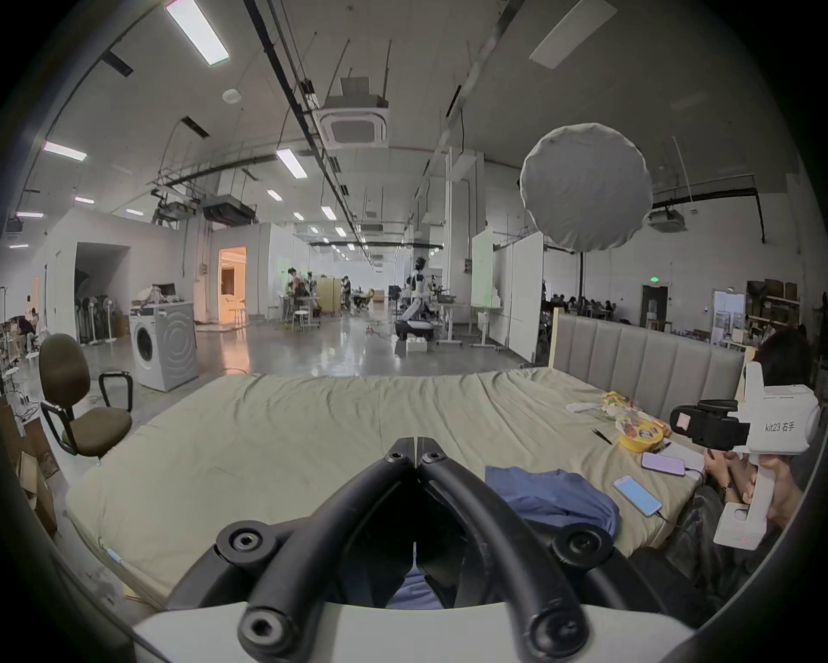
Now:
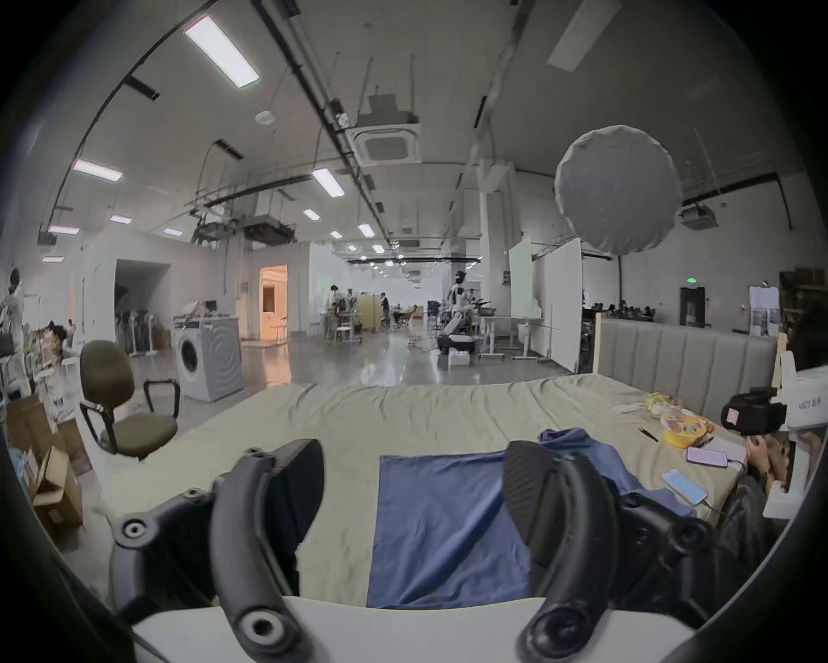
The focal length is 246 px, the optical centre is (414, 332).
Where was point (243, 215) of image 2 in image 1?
[204, 195]
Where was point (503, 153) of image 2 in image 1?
[473, 143]
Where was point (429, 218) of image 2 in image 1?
[393, 203]
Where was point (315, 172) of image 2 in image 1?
[279, 152]
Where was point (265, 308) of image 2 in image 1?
[224, 291]
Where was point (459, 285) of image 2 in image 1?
[419, 272]
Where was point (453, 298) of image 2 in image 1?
[412, 284]
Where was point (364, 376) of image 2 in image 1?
[323, 361]
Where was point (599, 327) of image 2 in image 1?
[556, 322]
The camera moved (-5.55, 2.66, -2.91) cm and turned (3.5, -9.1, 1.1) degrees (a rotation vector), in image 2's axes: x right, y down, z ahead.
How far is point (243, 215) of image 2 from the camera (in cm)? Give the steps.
Match in image 1: (204, 195)
Lens distortion: too large to triangulate
Estimated depth: about 579.5 cm
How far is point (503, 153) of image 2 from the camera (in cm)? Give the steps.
Match in image 1: (473, 143)
Lens distortion: too large to triangulate
Estimated depth: about 524.3 cm
